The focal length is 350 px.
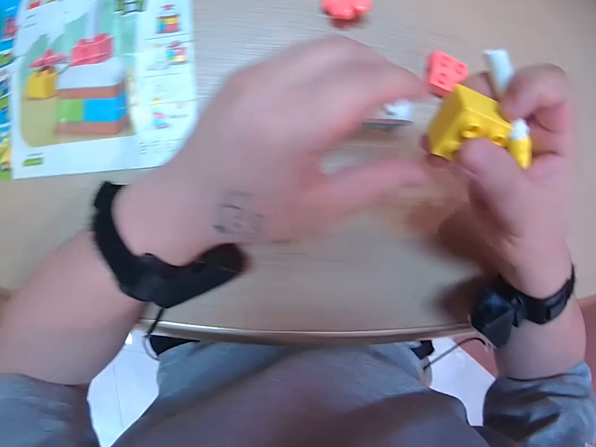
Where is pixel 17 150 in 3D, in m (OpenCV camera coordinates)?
(-0.247, -0.058, 0.229)

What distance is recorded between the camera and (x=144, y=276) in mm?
179

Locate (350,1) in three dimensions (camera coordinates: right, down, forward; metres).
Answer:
(0.047, -0.169, 0.228)

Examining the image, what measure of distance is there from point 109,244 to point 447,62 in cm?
28.1

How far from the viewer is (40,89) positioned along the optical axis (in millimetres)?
223

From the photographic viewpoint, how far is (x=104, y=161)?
0.793ft

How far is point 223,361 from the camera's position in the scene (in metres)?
0.330

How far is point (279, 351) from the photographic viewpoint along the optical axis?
13.37 inches

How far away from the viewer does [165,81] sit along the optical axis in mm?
239

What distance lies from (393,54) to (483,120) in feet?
0.482

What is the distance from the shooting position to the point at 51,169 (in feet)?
0.775

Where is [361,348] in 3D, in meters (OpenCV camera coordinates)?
(0.066, 0.125, 0.329)

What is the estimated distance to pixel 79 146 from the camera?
0.237m

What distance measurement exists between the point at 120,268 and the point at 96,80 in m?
0.163

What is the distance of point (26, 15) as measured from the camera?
20.5 centimetres
